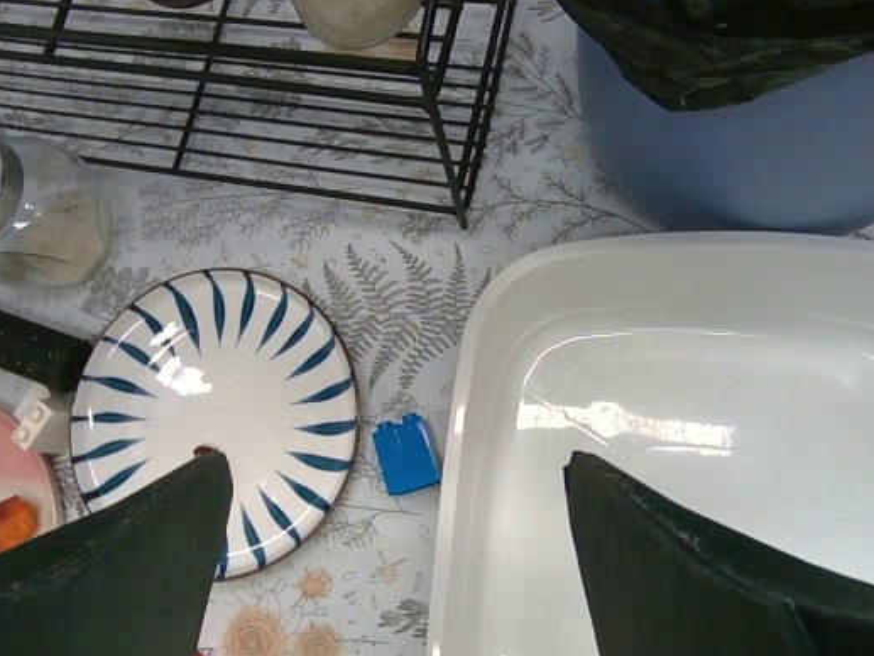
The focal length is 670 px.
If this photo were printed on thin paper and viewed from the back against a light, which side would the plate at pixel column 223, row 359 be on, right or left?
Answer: right
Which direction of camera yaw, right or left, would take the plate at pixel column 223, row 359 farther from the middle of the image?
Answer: right
